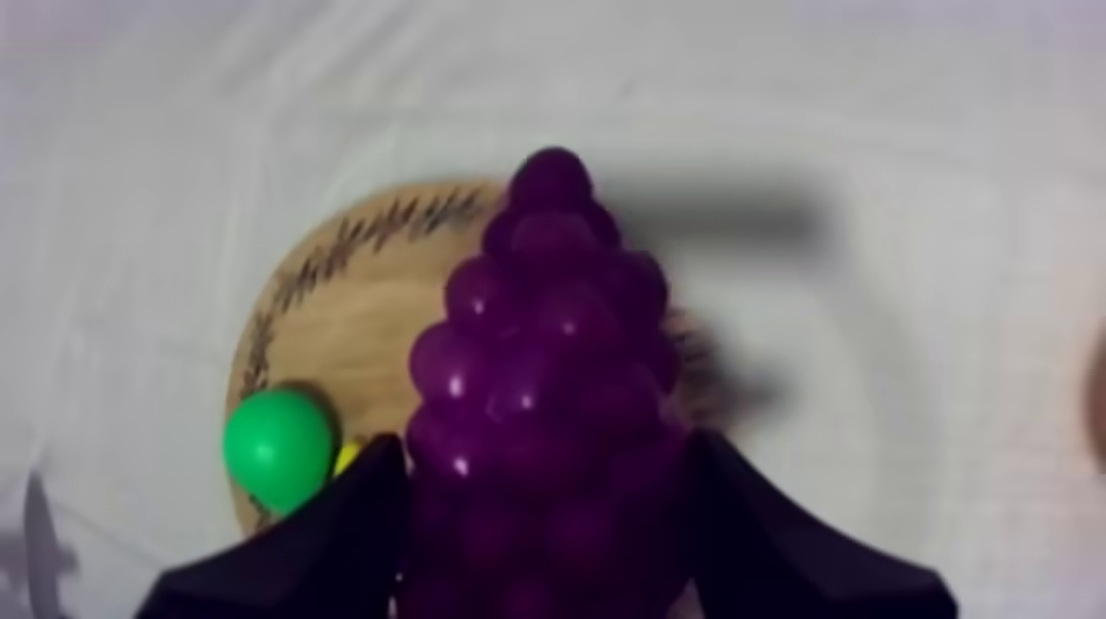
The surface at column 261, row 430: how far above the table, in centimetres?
5.4cm
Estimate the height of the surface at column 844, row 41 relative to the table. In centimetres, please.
0.0cm
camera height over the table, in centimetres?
33.2cm
